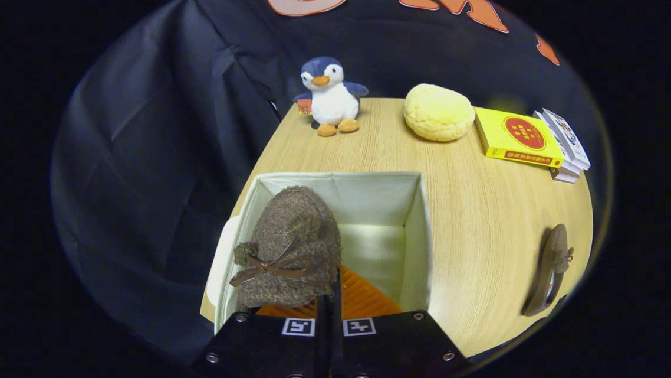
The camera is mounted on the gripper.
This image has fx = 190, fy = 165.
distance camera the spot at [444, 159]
371 millimetres
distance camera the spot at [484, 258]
242 millimetres
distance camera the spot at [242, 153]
771 millimetres
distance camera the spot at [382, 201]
230 millimetres
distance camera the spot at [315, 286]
96 millimetres
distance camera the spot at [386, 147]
423 millimetres
